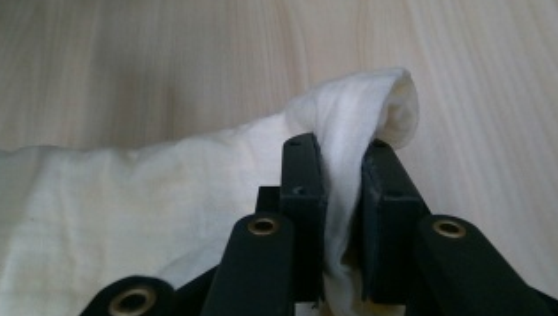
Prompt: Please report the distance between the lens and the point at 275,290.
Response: 5.5 cm

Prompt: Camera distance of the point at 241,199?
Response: 10.2 cm

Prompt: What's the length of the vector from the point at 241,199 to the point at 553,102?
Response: 16.0 cm

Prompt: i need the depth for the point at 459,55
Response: 18.9 cm

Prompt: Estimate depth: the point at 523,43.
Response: 18.7 cm

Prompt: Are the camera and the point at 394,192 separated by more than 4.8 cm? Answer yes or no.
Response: yes

